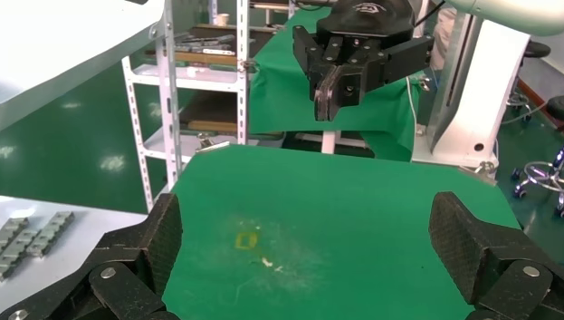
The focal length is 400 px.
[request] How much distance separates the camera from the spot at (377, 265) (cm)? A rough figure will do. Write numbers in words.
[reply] fifty-seven centimetres
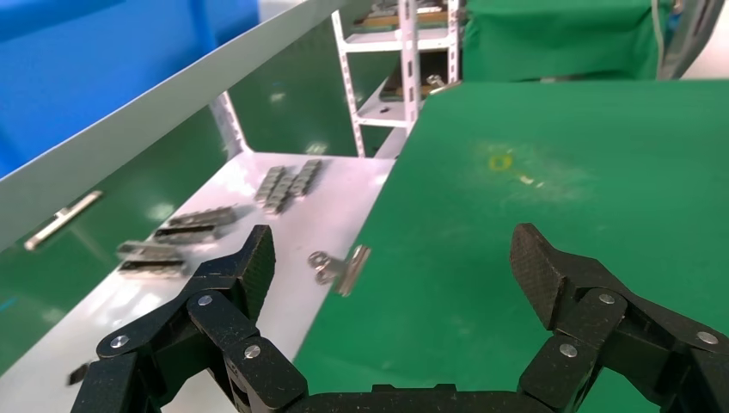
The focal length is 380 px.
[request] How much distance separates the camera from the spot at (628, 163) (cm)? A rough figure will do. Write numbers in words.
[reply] fifty-two centimetres
